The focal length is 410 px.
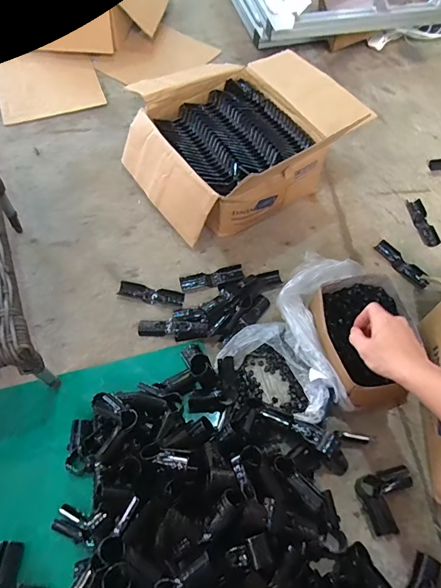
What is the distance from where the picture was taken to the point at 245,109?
0.933m

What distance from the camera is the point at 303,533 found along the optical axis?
52.7 centimetres

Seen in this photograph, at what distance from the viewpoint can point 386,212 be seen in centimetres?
92.4

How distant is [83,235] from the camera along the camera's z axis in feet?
2.872

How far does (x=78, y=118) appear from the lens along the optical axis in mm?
1054

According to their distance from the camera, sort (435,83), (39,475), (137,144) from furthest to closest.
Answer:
(435,83)
(137,144)
(39,475)

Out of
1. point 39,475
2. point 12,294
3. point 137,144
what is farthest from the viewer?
point 137,144

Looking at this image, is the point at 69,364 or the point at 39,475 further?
the point at 69,364

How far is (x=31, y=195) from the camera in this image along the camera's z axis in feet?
3.013

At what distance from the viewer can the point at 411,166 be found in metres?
1.001

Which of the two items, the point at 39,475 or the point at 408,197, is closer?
the point at 39,475

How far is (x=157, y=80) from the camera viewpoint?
0.943 metres

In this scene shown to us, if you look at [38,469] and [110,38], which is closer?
[38,469]

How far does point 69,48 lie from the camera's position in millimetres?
1157

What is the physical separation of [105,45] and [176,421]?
1.072 m

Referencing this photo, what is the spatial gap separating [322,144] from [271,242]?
0.220 meters

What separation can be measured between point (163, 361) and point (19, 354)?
0.269 meters

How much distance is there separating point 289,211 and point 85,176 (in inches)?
18.90

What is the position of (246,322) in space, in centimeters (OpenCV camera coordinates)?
(4.9, 5.3, 76.2)

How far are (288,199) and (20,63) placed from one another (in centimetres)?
86.0

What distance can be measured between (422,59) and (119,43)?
89.3 cm

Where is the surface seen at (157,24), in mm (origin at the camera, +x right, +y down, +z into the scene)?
(-182, -778, 1182)

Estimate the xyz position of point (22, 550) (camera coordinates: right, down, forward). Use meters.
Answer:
(-0.281, 0.365, 0.582)
